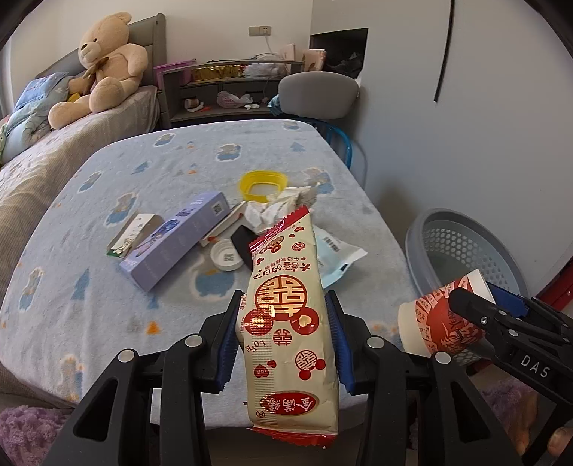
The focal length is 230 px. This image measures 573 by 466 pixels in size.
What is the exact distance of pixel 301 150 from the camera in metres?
0.475

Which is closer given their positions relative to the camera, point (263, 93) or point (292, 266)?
point (292, 266)

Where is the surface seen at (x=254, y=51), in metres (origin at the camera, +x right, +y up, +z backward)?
(-0.244, 1.416, -1.375)

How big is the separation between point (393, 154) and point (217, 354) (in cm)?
85.0

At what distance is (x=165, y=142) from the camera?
508 mm

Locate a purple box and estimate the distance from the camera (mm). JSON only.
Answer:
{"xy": [178, 239], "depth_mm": 231}

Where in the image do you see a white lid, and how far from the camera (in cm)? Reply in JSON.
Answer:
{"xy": [227, 256], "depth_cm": 26.0}

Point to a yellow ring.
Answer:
(262, 185)

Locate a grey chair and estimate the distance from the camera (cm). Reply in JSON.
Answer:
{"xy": [317, 91], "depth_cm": 82.2}

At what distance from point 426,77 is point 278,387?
0.784 m

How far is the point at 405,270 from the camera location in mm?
262

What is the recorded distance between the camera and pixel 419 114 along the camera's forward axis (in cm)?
55.7

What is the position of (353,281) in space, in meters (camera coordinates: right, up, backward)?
(0.075, -0.054, -0.246)

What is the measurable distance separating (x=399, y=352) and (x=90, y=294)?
0.315 meters

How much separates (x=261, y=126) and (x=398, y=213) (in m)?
0.542

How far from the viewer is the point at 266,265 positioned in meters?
0.108

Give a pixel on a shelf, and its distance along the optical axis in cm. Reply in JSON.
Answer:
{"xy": [223, 91], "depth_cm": 119.7}

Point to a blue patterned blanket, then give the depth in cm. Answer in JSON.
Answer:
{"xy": [133, 177], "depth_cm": 38.6}

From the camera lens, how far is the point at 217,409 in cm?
14.3

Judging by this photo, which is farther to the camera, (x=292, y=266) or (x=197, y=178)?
(x=197, y=178)

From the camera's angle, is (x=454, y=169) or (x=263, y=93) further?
(x=263, y=93)

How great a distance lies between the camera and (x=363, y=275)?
0.253 metres

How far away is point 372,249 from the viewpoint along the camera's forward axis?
283 mm
